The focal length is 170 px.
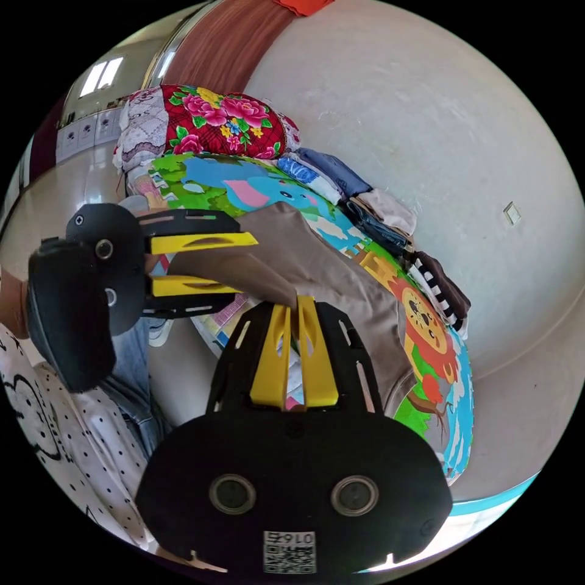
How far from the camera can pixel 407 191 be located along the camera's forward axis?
0.86m

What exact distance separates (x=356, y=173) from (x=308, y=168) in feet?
1.45

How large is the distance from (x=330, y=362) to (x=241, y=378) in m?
0.04

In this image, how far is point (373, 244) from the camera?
0.74m

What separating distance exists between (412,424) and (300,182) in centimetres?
113.2

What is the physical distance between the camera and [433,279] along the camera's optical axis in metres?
0.64

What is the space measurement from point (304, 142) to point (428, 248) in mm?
1222

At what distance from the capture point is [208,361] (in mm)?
819

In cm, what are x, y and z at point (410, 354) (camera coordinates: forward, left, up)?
(36.5, -30.6, -15.1)

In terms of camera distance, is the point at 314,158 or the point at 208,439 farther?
the point at 314,158

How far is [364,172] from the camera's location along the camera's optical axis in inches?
37.69

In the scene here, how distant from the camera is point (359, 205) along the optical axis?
736 mm

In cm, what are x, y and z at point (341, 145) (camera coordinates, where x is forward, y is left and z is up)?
(92.4, -36.0, 108.2)

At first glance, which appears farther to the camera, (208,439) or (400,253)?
(400,253)

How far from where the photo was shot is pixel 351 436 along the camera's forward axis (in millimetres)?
41

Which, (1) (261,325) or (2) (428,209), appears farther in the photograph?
(2) (428,209)

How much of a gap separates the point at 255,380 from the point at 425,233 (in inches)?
53.24

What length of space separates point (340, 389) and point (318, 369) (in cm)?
1.3

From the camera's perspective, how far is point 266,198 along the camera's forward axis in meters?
0.54

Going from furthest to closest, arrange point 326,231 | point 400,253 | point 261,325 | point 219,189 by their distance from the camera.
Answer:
point 400,253
point 326,231
point 219,189
point 261,325

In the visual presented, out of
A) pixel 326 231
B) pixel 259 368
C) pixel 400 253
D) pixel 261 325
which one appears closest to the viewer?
pixel 259 368

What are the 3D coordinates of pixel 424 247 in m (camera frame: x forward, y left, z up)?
(0.964, -0.933, 0.341)

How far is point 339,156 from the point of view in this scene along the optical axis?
0.98 metres
